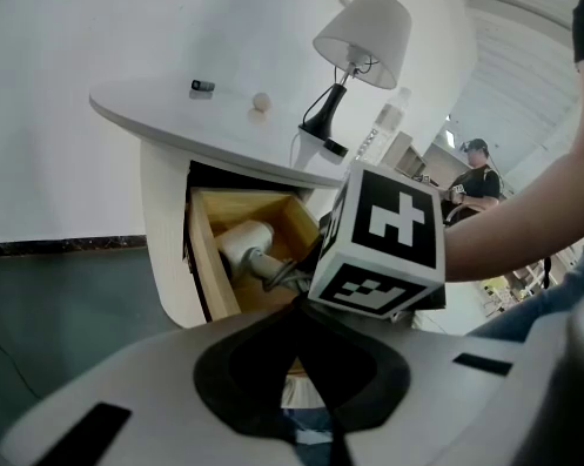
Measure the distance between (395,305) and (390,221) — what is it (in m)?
0.059

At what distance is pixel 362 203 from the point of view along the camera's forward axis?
0.307 feet

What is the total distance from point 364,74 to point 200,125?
0.495m

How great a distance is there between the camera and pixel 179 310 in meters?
0.496

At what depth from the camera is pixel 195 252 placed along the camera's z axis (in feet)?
0.875

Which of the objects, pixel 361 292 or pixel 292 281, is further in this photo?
pixel 292 281

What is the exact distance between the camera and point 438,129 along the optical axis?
1.544 metres

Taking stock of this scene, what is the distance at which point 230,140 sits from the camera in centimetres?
12.9

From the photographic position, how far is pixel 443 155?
3866 millimetres

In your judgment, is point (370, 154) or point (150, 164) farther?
point (370, 154)

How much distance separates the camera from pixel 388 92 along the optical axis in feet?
2.696

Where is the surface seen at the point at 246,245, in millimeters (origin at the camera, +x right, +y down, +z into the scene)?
(-69, 20, 265)

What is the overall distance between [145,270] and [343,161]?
0.935 metres

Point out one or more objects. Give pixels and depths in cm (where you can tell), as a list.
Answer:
- lamp [367, 31]
- white table [158, 113]: 11.7 cm

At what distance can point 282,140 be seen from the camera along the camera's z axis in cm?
21.1

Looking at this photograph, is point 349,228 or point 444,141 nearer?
point 349,228

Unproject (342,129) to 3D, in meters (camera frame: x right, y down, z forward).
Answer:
(0.288, -0.590, 0.892)

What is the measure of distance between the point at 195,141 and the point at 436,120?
2.357m
